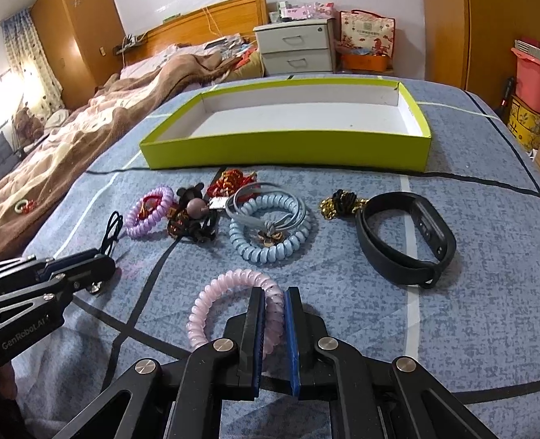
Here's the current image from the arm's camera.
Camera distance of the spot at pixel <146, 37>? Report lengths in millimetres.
1581mm.

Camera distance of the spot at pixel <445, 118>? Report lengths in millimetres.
232mm.

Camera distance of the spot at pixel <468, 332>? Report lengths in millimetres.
89mm.

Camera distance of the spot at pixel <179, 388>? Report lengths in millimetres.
53mm.

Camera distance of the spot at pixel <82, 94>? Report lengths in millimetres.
1675mm.

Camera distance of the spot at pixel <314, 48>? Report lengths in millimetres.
1090mm.

